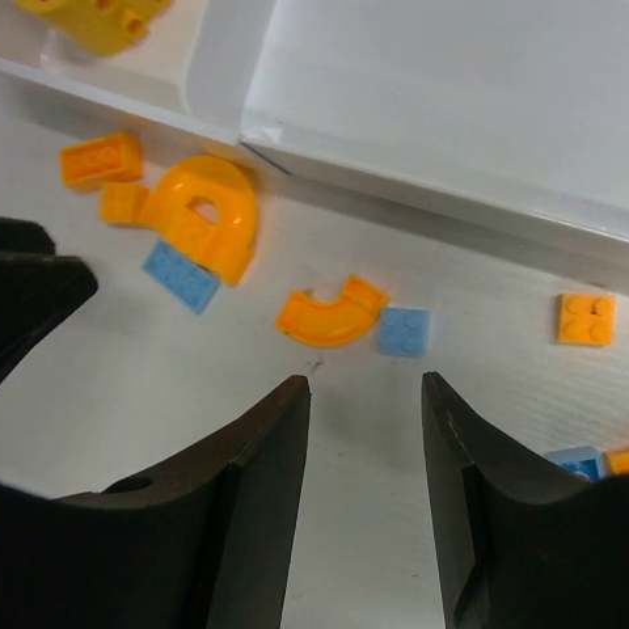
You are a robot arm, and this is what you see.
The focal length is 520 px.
Relative to the camera, the light blue square at column 404, row 332 sits at a depth of 18.0 cm.
The arm's lateral step to align the jaws with the light blue square at column 404, row 332 is 1.3 cm right.
